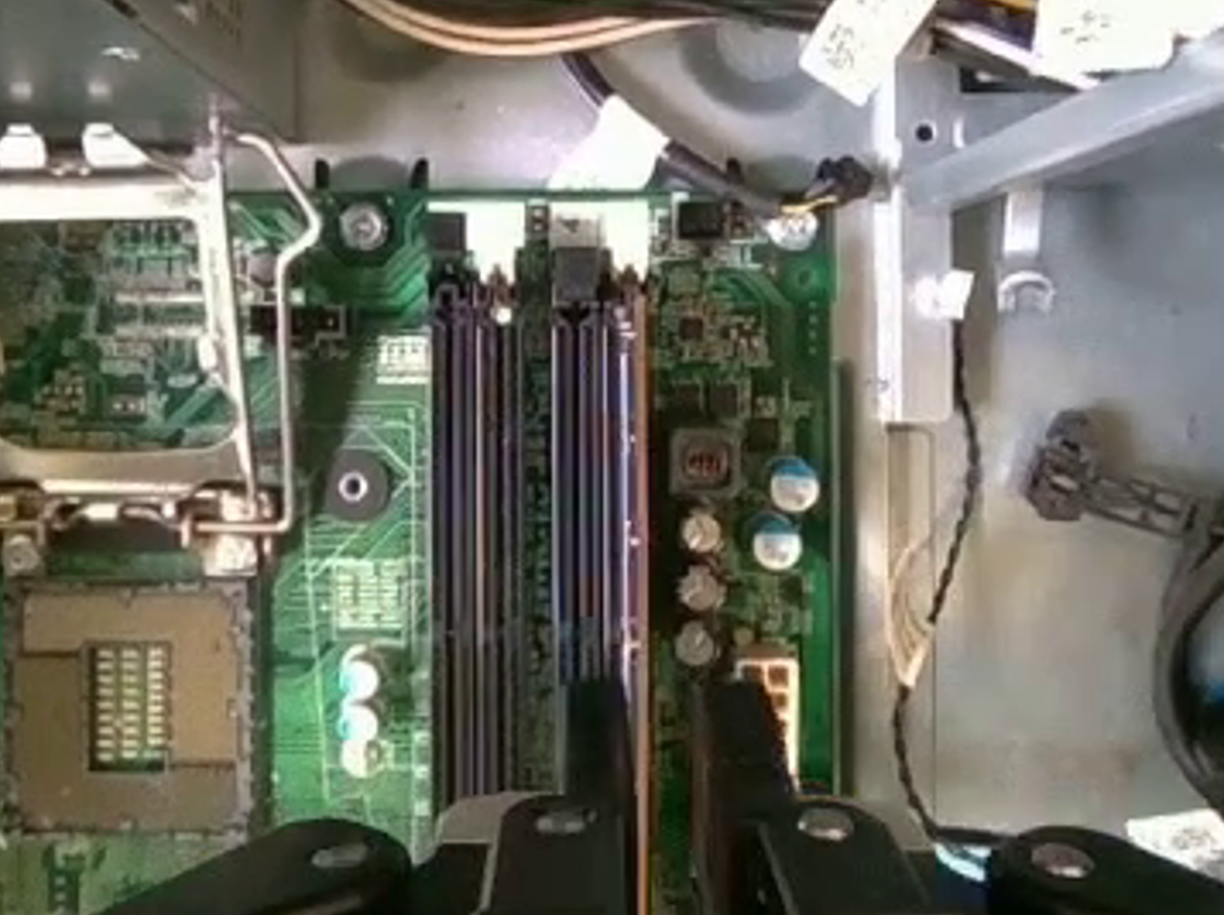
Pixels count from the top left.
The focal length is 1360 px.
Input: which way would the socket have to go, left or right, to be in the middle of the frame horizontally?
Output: right
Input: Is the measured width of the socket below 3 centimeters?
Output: no
